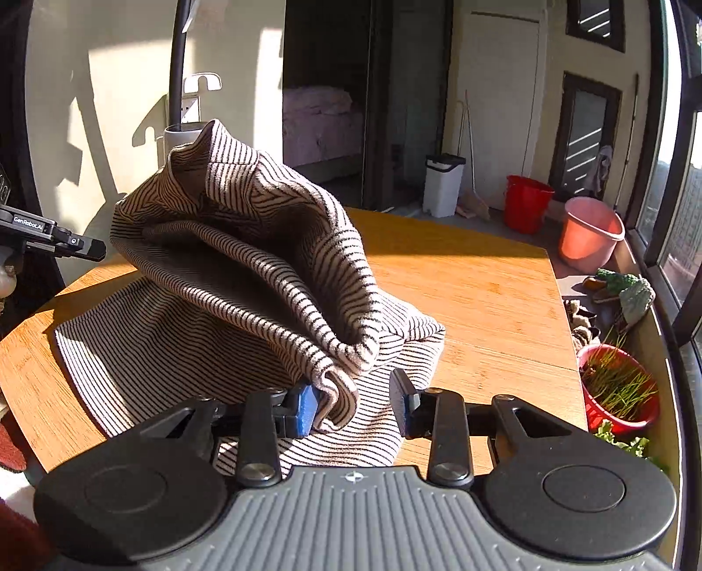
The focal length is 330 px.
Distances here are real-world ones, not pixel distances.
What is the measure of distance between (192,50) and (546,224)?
84.05 inches

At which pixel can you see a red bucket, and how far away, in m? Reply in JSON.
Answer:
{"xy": [527, 204], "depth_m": 1.769}

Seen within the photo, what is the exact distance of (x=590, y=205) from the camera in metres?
1.548

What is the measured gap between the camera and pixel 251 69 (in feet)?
2.387

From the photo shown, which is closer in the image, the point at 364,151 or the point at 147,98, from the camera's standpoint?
the point at 147,98

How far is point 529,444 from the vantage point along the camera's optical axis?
0.203 ft

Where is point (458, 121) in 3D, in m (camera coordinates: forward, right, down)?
(1.982, 0.725, -1.246)

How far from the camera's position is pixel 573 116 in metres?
1.561

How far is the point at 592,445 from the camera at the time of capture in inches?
2.18

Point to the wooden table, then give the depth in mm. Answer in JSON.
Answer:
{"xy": [483, 299], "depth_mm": 333}

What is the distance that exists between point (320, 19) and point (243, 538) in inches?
83.14

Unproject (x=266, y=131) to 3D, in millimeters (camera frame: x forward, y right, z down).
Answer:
(866, -266, -501)

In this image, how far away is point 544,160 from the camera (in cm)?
182.8

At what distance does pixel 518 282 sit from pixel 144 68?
85.2 cm

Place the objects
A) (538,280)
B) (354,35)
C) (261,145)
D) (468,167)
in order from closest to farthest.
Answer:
1. (538,280)
2. (261,145)
3. (354,35)
4. (468,167)

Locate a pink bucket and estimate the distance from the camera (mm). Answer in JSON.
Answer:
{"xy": [590, 235], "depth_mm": 1393}

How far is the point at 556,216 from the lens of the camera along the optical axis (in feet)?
6.257

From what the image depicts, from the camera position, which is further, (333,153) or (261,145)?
(333,153)

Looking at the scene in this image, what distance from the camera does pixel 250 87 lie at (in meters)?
0.756

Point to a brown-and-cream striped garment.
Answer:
(246, 272)

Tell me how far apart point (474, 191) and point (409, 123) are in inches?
25.48

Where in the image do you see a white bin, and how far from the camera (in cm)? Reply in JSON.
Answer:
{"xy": [443, 185], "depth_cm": 181.2}
